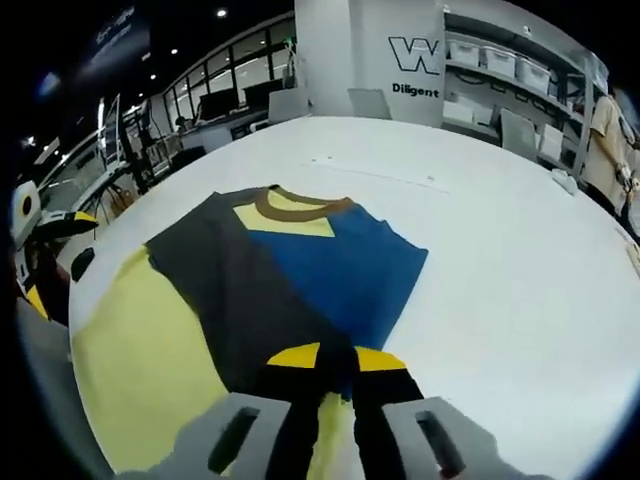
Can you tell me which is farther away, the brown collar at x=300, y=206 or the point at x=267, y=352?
the brown collar at x=300, y=206

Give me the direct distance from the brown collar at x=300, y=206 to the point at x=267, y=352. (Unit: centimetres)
18.4cm

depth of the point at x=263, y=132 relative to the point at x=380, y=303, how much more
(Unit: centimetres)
57.5cm

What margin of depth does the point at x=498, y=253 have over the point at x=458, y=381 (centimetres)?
8.1cm

